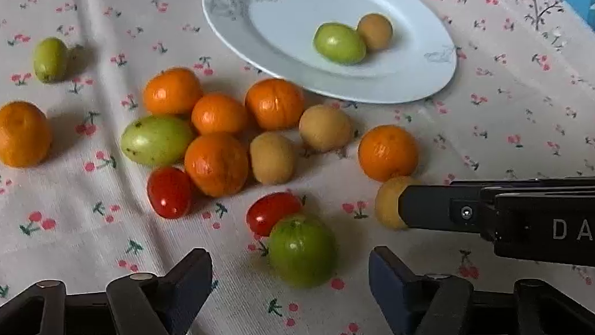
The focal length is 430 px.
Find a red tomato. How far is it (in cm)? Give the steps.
Location: (274, 212)
Edges: (249, 228), (294, 194)
Span in pixels = sqrt((294 - 249)^2 + (228 - 194)^2) = 56 px
Actual span: about 2.7 cm
Distance from the camera = focal length * actual span / span in pixels = 430 * 2.7 / 56 = 20.7 cm
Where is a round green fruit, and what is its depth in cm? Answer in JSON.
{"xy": [302, 251], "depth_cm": 17.3}
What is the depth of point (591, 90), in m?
0.315
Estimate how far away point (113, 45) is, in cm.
26.6
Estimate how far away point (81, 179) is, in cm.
20.0
